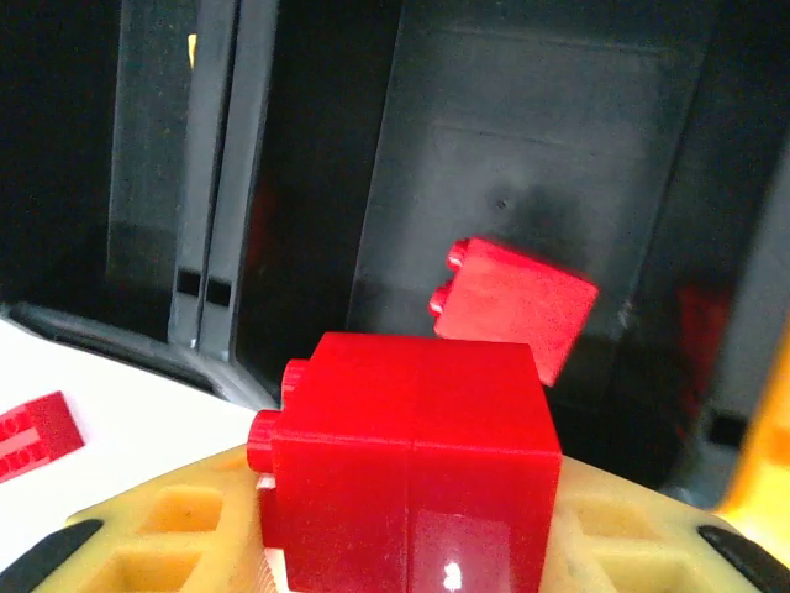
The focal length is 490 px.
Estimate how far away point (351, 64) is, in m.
0.144
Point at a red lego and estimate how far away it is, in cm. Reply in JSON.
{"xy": [410, 457], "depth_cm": 5.7}
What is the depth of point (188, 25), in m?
0.194
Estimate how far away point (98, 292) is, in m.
0.217
